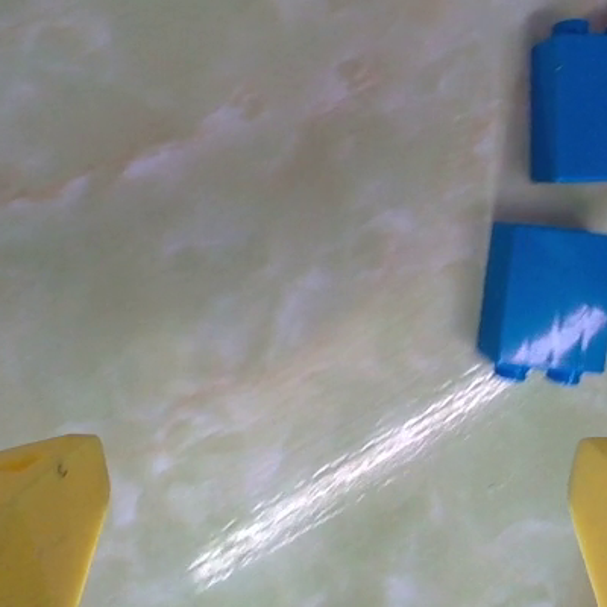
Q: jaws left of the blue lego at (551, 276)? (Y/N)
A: Y
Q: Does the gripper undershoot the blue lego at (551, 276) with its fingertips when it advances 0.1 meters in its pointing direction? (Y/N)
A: N
